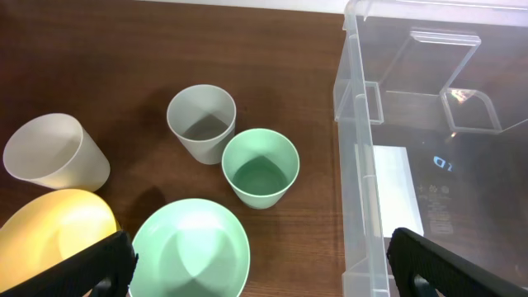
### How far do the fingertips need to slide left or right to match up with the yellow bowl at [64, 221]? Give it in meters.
0.235 to the left

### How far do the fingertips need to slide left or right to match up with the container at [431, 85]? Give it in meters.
0.256 to the right

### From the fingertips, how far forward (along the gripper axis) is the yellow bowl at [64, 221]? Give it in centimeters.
17.2

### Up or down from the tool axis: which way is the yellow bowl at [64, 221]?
down

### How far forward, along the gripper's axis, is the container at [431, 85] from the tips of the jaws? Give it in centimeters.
33.8

